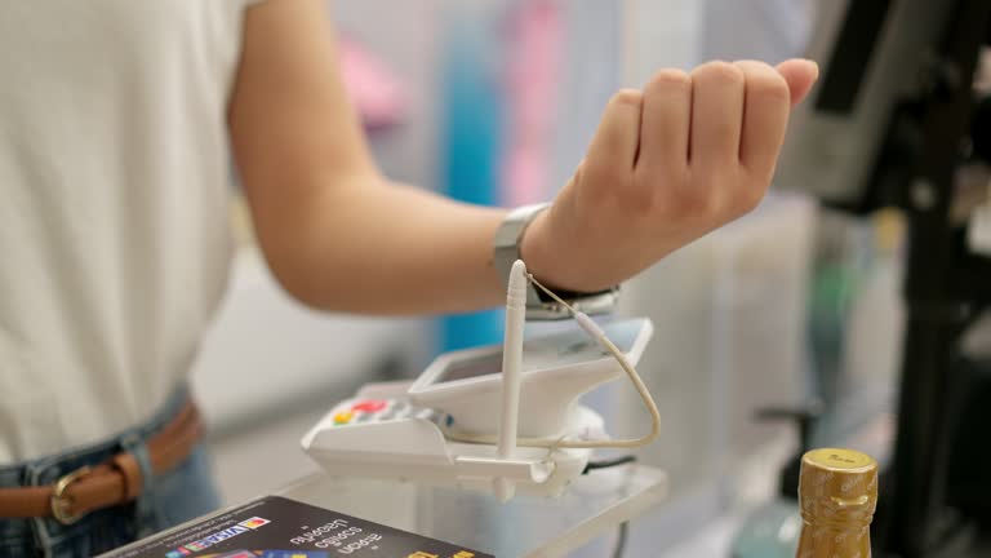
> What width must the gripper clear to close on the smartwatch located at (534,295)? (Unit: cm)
4.3
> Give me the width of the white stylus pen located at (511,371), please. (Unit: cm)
0.8
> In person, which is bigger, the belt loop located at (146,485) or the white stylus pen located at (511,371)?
white stylus pen
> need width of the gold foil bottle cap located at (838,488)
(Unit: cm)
3.5
